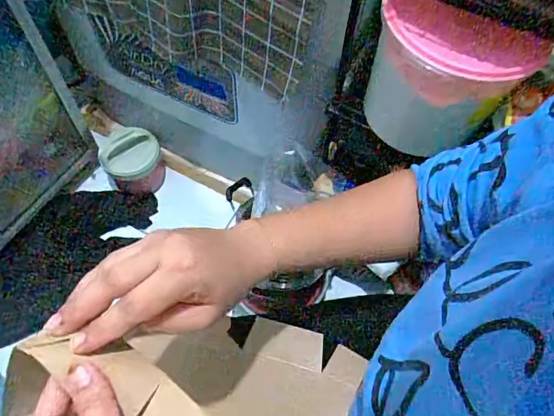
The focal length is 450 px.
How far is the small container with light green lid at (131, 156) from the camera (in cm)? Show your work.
Edge pixels: (99, 160), (163, 160)
Real size ≈ 15.9 cm
Apparent size = 163 - 99 = 64 px
Depth = focal length · real size / apparent size = 450 · 15.9 / 64 = 111.8 cm
